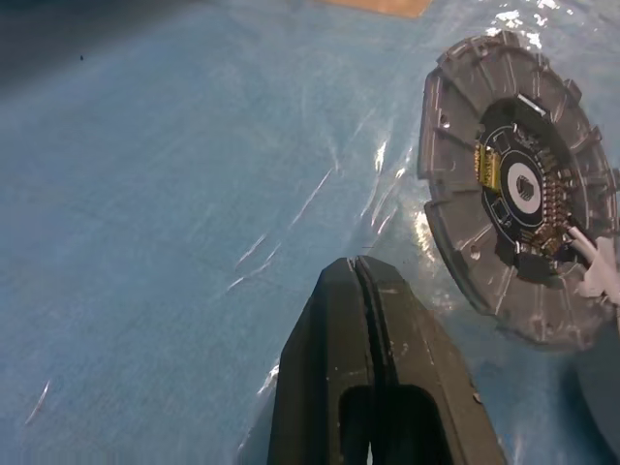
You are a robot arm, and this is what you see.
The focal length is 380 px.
- distance camera to the spot at pixel column 366, row 97: 26.8cm.
- the lid near column 517, row 183 distance from lens: 11.9cm.
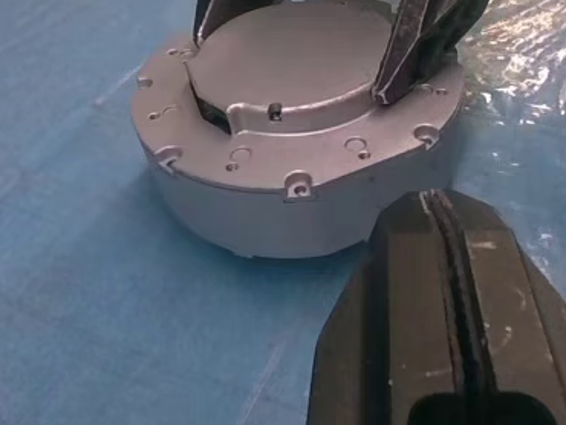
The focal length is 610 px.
- distance camera to the silver-grey motor housing near column 251, row 213: 14.3cm.
- the spot at pixel column 150, row 415 distance from lens: 14.7cm.
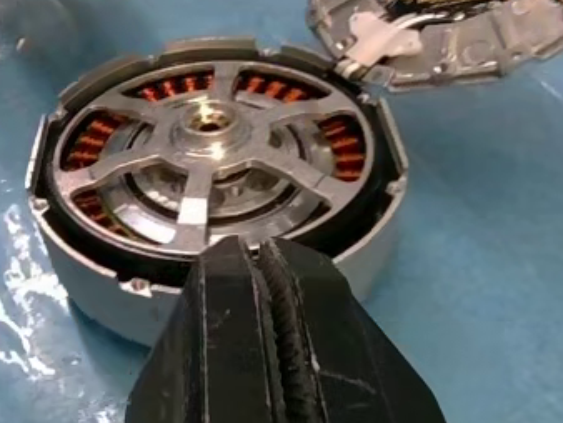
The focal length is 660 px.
- distance camera to the spot at pixel column 452, row 282: 18.3cm.
- the spoked rotor near column 204, row 160 distance from lens: 15.5cm.
